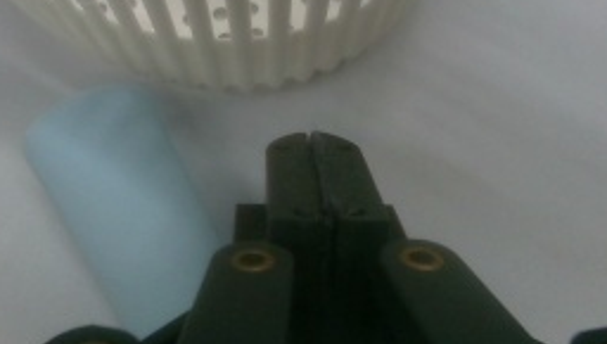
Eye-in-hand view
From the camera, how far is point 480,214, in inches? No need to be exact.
Its depth is about 5 in.
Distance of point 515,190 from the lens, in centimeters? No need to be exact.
14 cm or so.
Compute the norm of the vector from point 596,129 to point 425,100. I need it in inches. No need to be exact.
The distance is about 2 in.
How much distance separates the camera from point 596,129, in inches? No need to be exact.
Roughly 6 in.
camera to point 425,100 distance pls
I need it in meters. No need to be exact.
About 0.14 m.
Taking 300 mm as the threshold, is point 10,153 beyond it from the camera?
No.
